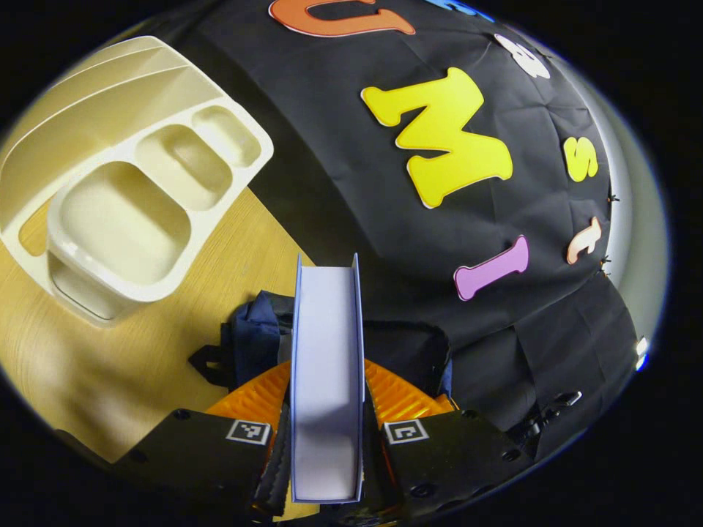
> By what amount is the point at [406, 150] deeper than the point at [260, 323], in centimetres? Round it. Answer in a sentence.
Relative to the point at [260, 323], the point at [406, 150] is further back by 14 centimeters.
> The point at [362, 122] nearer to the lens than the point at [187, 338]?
no
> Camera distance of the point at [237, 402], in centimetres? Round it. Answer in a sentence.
The point at [237, 402] is at a depth of 8 centimeters.
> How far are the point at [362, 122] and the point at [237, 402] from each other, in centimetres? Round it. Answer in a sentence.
From the point at [362, 122] to the point at [237, 402] it is 52 centimeters.
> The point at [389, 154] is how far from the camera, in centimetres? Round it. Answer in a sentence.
In this image, the depth of the point at [389, 154] is roughly 45 centimeters.
